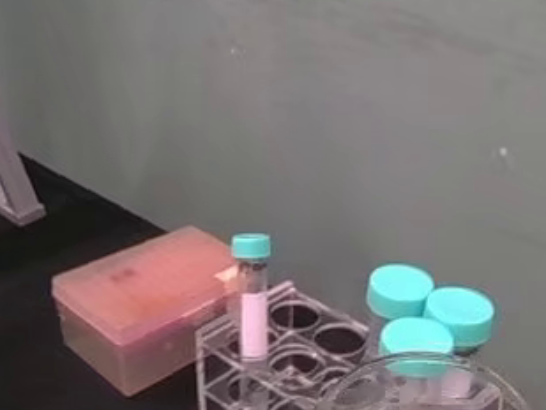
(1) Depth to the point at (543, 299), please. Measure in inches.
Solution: approximately 27.9 inches
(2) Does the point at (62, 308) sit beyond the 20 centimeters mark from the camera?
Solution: yep
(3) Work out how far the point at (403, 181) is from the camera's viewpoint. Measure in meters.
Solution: approximately 0.796 meters
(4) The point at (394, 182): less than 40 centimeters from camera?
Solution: nope
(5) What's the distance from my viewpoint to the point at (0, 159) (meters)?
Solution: approximately 0.648 meters
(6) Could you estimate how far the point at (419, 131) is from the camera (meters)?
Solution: approximately 0.757 meters
